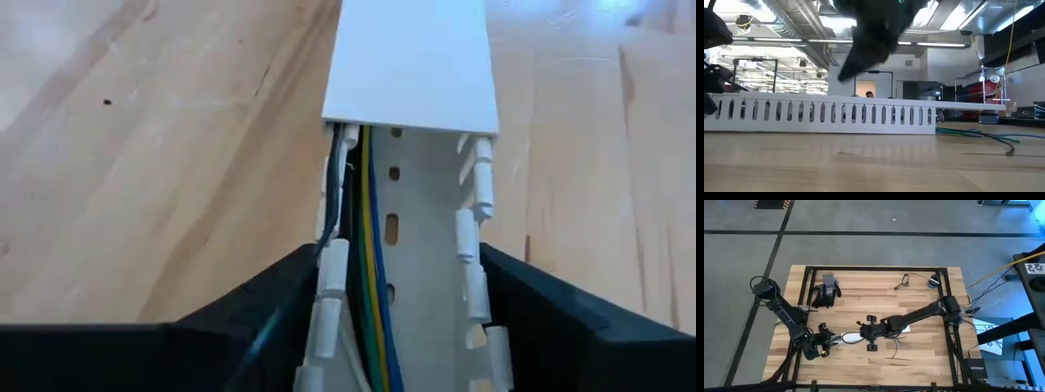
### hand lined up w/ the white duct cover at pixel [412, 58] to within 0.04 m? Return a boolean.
false

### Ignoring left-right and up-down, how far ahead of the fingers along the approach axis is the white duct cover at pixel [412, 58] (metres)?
0.023

